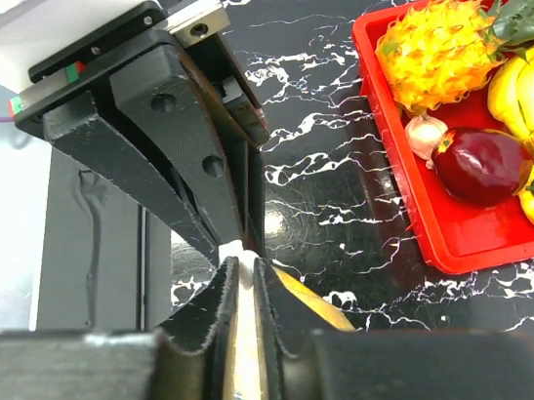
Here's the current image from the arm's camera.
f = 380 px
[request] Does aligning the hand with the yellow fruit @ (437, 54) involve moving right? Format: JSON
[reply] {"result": true}
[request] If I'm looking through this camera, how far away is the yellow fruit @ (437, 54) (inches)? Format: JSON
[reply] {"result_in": 13.7}
